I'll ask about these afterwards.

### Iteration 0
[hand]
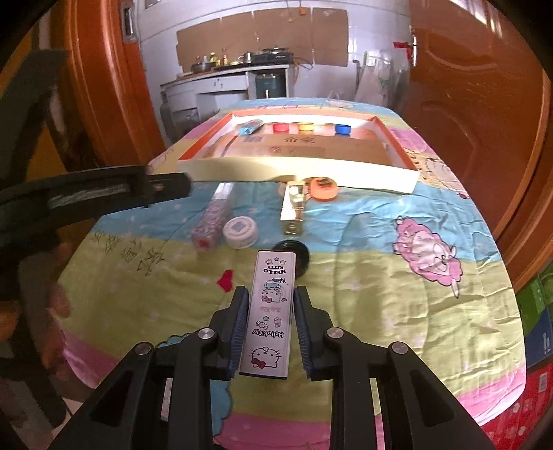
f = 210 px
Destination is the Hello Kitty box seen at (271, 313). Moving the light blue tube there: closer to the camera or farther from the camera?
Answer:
closer

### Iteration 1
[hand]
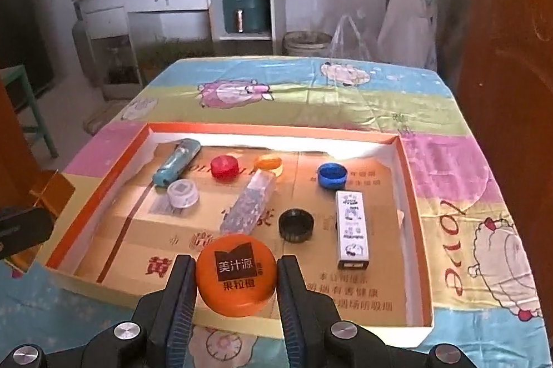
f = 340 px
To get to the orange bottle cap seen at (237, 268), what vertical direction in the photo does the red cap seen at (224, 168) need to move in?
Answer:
down
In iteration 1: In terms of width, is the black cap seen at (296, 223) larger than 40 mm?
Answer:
no
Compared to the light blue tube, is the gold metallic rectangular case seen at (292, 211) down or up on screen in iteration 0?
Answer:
down
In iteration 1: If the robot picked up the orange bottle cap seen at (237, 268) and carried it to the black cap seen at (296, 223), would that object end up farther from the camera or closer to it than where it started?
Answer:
farther
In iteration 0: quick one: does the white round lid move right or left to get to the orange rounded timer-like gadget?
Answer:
right
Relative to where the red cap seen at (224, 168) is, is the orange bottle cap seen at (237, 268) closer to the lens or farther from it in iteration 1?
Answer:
closer
